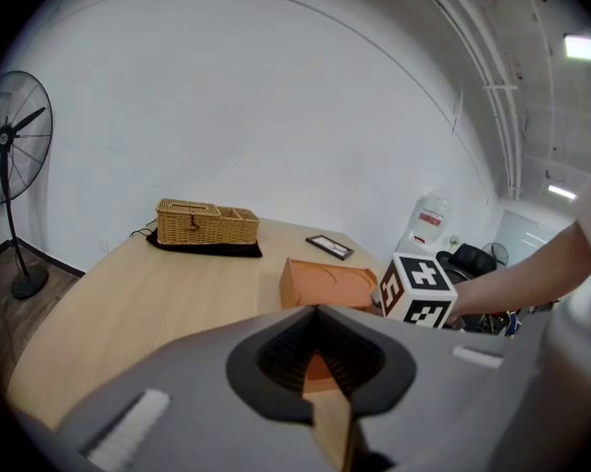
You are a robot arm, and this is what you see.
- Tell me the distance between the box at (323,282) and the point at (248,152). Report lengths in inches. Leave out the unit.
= 28.9
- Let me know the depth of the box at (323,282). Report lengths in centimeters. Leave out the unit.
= 32.3
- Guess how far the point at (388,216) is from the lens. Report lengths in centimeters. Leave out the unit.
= 111.0
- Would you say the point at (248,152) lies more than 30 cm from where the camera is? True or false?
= true
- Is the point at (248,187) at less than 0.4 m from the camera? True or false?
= false
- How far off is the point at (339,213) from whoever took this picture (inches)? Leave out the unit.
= 39.3
